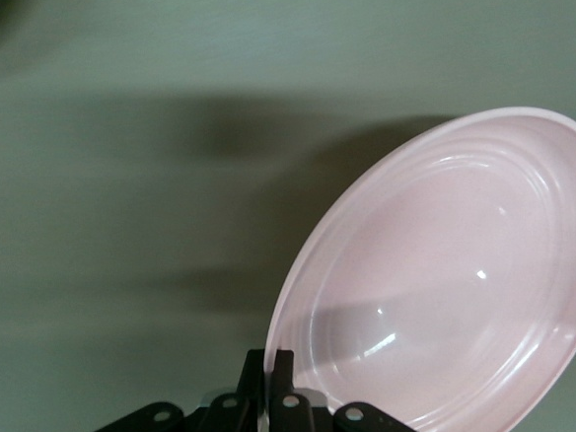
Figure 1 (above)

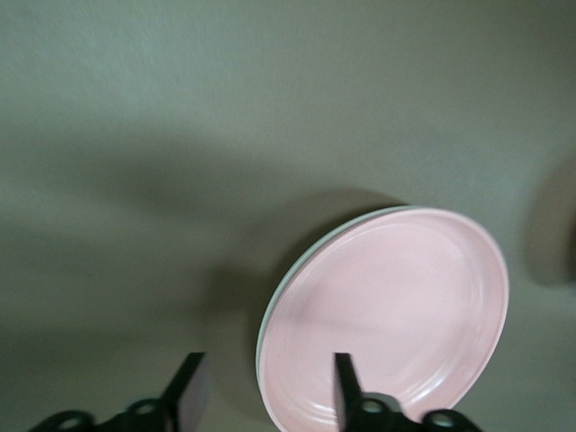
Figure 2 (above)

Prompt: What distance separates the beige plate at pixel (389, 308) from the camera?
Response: approximately 11.1 inches

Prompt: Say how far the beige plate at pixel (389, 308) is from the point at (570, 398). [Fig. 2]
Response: approximately 11.8 inches

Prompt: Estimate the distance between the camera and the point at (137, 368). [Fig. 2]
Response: approximately 9.8 inches

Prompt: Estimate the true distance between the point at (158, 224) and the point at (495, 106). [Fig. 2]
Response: approximately 9.7 inches

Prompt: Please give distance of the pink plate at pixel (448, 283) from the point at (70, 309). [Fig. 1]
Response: approximately 8.4 inches

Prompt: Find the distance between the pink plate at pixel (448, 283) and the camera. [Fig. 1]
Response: approximately 8.1 inches

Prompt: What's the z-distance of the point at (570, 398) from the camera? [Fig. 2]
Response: approximately 16.1 inches

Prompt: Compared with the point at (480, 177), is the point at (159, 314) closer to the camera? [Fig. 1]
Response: no

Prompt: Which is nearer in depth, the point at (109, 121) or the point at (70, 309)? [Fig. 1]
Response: the point at (109, 121)

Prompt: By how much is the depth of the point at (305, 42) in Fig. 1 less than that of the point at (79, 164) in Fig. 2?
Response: 1.1 inches

